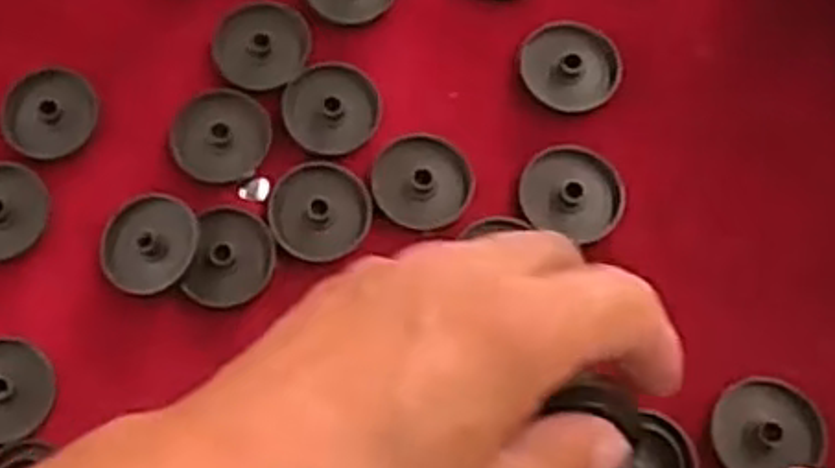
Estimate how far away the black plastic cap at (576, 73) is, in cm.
36.1
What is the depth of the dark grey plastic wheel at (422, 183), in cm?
35.2
